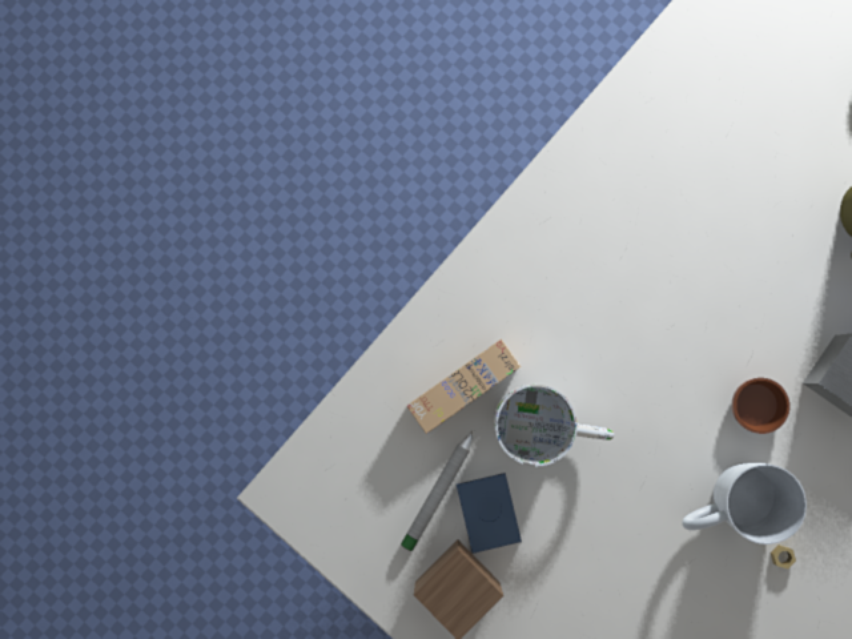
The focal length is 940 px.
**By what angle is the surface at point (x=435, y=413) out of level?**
0°.

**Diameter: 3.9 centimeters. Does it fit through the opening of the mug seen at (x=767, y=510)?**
Yes.

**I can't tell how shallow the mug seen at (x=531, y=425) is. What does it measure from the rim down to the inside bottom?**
6.5 centimeters.

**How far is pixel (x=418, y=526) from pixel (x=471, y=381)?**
14.9 centimeters.

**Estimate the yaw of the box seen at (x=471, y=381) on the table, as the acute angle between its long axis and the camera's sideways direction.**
35°.

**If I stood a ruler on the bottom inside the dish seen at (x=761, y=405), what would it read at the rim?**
1.7 centimeters.

